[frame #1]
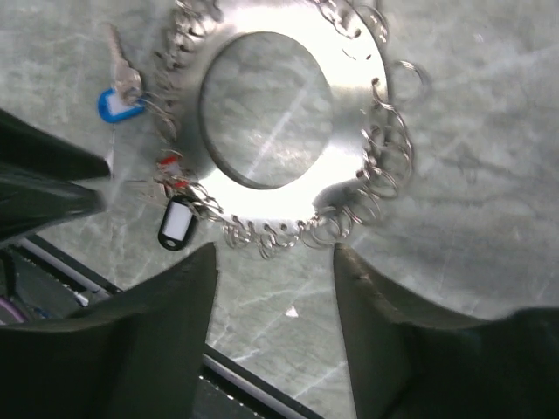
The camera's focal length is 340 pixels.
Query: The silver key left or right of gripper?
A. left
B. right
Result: A. left
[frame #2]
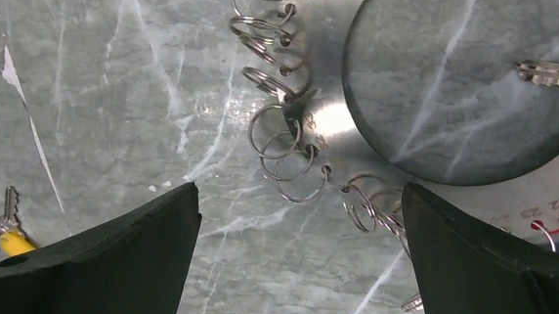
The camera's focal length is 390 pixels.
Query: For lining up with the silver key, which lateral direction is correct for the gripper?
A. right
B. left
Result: A. right
